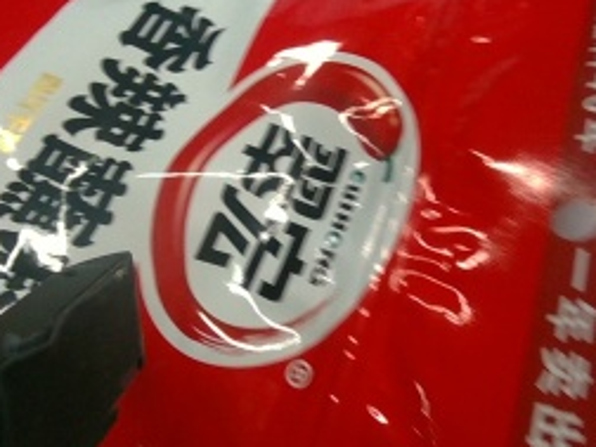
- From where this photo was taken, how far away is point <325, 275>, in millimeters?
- 109 millimeters
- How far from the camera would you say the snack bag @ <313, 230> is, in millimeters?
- 116 millimeters
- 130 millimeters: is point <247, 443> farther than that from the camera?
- no
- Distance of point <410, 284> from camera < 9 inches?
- yes
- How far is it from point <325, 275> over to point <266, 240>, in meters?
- 0.018 meters
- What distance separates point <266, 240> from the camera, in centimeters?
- 11.9 centimeters
